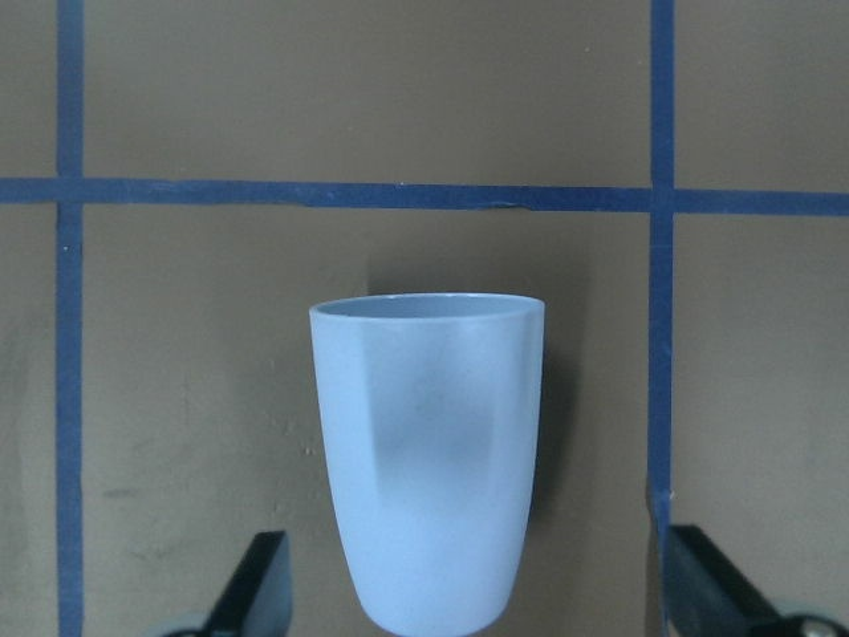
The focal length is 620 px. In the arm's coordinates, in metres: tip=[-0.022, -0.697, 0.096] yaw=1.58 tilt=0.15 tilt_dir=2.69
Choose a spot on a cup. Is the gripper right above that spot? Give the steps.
Cup: at (429, 377)
Going straight down, the gripper lands at: (460, 511)
Error right in the image ≈ -0.009 m
Error up in the image ≈ 0.042 m
Image right, in the arm's axes = (cos(yaw), sin(yaw)) = (cos(1.58), sin(1.58)) = (-0.009, 1.000)
Image up, in the arm's axes = (-sin(yaw), cos(yaw)) = (-1.000, -0.009)
Move = error right × image right + error up × image up = -0.009 × (-0.009, 1.000) + 0.042 × (-1.000, -0.009) = (-0.042, -0.009) m
New position = tip + move = (-0.022, -0.697) + (-0.042, -0.009) = (-0.064, -0.706) m
Length of the move = √((-0.042)² + (-0.009)²) = 0.043 m
Lined up (within 0.02 m)? 0.043 ≥ 0.02, so no
